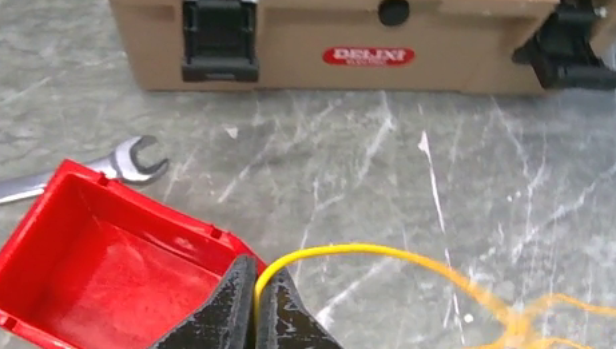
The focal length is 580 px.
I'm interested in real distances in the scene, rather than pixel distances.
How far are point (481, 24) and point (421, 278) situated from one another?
0.690ft

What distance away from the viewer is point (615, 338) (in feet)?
1.598

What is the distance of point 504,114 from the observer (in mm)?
572

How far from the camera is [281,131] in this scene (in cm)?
53.0

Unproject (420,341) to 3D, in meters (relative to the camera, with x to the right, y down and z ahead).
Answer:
(0.090, 0.135, 0.464)

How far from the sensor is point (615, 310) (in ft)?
1.635

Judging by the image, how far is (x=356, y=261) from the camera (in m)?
0.486

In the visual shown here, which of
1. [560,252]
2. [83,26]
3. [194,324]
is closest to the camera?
[194,324]

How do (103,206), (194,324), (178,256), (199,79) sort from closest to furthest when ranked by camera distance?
(194,324), (199,79), (103,206), (178,256)

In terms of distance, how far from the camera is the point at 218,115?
52.8 centimetres

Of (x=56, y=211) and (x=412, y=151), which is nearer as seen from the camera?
(x=56, y=211)

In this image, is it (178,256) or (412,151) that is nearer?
(178,256)

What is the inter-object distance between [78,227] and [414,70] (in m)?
0.317

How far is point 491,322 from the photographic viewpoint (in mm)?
479

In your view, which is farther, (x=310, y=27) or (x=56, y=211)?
(x=310, y=27)

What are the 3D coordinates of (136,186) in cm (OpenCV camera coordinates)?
(-14.6, 1.1, 48.8)

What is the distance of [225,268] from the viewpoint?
1.419ft

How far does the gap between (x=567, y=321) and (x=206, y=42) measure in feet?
1.218

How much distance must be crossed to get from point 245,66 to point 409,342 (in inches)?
10.05

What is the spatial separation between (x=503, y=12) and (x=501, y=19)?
0.040 meters

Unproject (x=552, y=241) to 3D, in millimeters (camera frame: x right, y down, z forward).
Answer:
(218, 60, 519)

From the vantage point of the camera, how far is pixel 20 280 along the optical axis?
0.394 meters

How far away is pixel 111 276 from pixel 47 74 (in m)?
0.204
